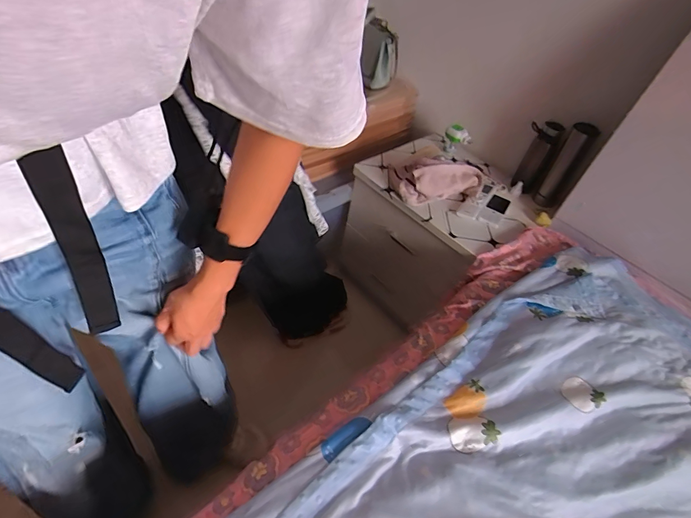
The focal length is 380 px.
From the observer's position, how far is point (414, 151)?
45.51 inches

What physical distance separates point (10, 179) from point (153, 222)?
0.503ft

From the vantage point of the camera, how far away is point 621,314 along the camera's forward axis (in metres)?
0.705

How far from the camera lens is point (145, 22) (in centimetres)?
18.2

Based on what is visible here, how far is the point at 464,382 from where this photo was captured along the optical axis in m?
0.615

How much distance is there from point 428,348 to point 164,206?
479mm

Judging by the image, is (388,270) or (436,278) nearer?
(436,278)

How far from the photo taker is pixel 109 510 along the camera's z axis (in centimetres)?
64.6

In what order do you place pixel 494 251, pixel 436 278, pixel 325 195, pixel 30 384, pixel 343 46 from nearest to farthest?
pixel 343 46, pixel 30 384, pixel 494 251, pixel 436 278, pixel 325 195

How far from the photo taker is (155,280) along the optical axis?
48.8 cm

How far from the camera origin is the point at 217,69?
29.2 cm

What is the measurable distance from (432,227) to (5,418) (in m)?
0.826

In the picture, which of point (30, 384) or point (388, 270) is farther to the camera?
point (388, 270)

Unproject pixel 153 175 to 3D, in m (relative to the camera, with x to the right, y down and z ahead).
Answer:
(-0.209, -0.090, 0.413)

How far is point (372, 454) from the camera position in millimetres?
526

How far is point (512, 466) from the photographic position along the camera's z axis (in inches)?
20.76

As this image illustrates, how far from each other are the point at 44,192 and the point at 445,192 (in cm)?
83.2

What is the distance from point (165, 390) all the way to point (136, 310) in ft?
0.607

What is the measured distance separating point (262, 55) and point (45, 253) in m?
0.321

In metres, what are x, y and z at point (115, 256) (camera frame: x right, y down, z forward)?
(-0.263, -0.003, 0.435)

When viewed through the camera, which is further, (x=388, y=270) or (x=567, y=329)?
(x=388, y=270)

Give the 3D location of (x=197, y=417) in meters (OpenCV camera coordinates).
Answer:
(-0.281, 0.301, 0.723)

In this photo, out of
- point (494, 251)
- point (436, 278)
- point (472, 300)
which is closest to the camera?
point (472, 300)
